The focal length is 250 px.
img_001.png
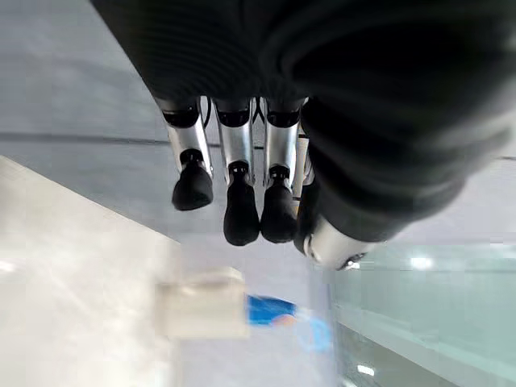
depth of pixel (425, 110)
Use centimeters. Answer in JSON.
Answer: {"answer_cm": 4.7}
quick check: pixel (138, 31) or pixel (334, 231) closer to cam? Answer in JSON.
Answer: {"answer": "pixel (138, 31)"}
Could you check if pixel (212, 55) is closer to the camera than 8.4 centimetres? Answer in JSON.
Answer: {"answer": true}
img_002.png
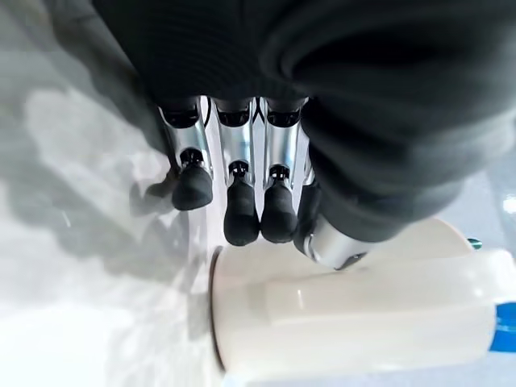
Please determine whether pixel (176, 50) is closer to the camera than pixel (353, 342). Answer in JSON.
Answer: {"answer": true}
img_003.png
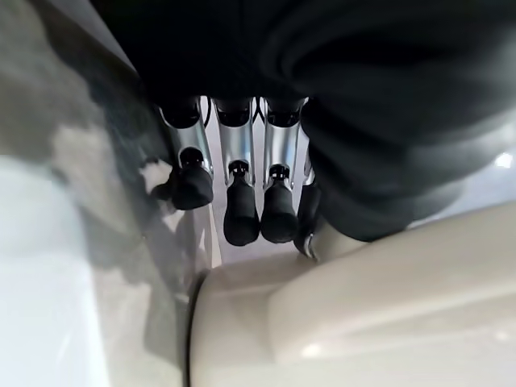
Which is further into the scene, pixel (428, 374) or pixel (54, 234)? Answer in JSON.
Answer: {"answer": "pixel (428, 374)"}
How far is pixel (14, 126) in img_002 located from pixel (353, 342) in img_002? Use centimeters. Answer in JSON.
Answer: {"answer_cm": 19.1}
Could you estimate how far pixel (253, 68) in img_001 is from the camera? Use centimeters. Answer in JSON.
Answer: {"answer_cm": 6.5}
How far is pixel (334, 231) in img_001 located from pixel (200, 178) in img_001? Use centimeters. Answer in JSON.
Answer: {"answer_cm": 7.3}
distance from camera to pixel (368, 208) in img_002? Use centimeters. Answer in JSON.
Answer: {"answer_cm": 7.3}
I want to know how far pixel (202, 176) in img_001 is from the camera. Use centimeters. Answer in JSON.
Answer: {"answer_cm": 13.3}
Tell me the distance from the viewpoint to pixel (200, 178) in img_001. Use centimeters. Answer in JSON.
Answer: {"answer_cm": 13.1}
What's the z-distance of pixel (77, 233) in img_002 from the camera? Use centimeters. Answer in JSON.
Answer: {"answer_cm": 7.0}
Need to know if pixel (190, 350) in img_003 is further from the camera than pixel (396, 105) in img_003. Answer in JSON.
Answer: {"answer": true}
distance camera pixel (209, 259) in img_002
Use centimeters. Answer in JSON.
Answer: {"answer_cm": 18.8}
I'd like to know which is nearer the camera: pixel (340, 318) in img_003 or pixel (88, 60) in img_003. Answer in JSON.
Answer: {"answer": "pixel (88, 60) in img_003"}
